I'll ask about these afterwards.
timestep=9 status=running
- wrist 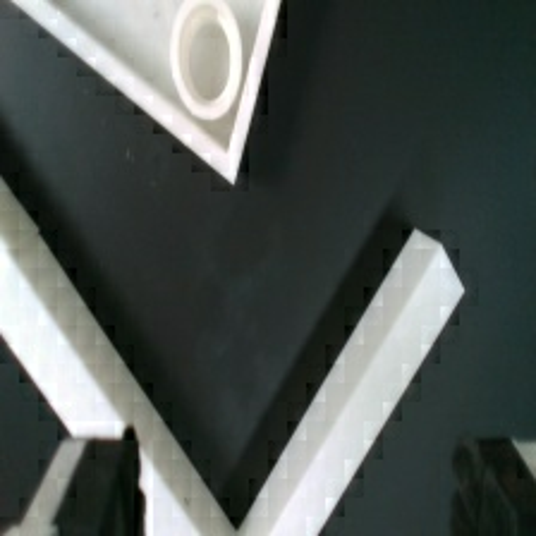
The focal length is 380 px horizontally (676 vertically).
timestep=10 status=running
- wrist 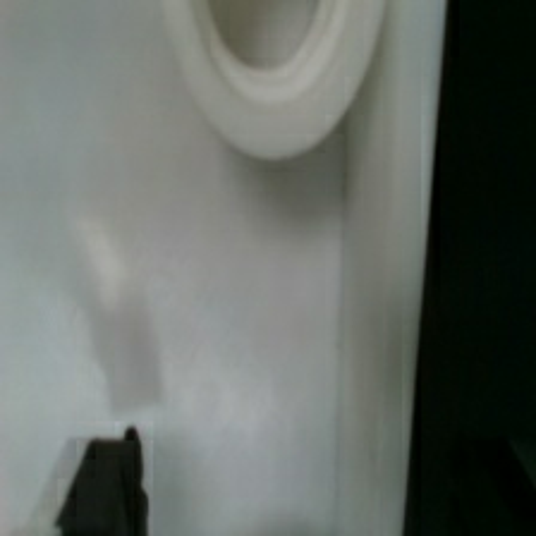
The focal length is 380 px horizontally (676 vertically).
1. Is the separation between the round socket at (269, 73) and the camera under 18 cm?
Yep.
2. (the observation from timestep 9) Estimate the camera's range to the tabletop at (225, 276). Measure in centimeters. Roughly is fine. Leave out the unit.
22
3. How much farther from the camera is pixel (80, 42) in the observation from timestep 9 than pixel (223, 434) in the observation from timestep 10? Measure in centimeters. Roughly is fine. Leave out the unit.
6
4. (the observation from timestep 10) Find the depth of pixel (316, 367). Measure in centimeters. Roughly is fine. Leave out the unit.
10
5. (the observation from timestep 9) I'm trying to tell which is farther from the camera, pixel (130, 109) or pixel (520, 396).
pixel (520, 396)
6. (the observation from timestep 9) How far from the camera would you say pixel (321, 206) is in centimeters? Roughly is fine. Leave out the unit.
22
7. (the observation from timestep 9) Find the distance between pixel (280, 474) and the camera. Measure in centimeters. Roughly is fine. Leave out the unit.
22
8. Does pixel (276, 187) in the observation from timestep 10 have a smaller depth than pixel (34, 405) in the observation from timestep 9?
Yep.
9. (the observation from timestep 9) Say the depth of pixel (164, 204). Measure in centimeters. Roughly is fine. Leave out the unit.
21
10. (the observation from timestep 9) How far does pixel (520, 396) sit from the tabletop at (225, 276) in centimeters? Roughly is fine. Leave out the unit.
19
